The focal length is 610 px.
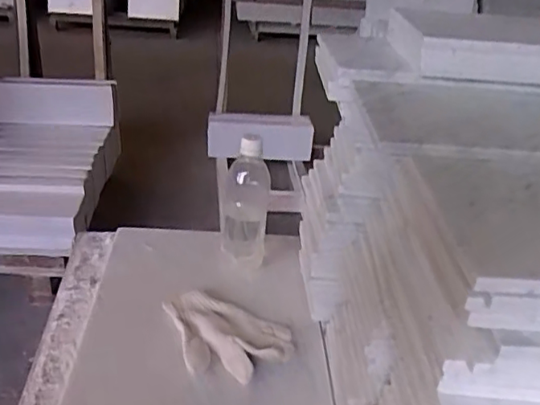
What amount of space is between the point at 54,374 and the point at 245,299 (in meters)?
0.281

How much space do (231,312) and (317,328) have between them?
0.116 metres

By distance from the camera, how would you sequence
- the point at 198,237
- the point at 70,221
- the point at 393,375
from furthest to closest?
the point at 70,221, the point at 198,237, the point at 393,375

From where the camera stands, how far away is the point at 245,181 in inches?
33.94

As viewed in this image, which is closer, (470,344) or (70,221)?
(470,344)

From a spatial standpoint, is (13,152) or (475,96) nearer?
(475,96)

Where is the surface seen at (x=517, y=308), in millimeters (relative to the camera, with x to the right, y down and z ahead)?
(132, 57, 329)

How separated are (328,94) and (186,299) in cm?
33.5

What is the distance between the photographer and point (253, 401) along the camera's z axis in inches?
26.89

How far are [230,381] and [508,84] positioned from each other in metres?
0.452

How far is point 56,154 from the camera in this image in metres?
2.419

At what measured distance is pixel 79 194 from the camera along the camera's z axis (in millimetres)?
2103

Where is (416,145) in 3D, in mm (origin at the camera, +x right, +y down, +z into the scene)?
(111, -43, 465)

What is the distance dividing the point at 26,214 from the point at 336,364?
1.609 meters

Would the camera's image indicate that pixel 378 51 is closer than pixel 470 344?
No

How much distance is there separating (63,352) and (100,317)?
0.263ft

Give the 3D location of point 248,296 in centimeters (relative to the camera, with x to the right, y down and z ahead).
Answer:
(-3.1, 13.6, 87.6)

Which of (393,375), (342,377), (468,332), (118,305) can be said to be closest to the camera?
(468,332)

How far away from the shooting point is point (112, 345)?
75.2 cm

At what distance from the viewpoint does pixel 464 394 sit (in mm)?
370

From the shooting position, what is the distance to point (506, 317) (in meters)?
0.333

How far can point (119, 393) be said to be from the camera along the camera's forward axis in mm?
683

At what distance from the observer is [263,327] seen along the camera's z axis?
2.548 feet
